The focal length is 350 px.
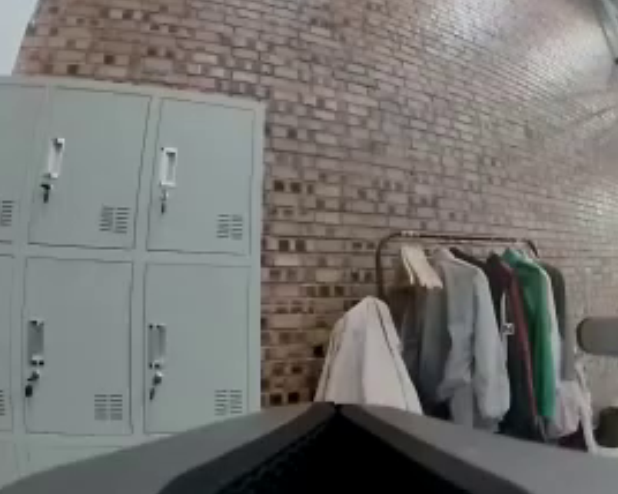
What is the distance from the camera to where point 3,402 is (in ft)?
1.965

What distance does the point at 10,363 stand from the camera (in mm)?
621

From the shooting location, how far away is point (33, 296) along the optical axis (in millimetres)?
665

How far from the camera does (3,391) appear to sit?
1.977 ft

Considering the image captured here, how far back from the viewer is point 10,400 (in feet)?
1.991

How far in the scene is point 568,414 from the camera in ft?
4.086
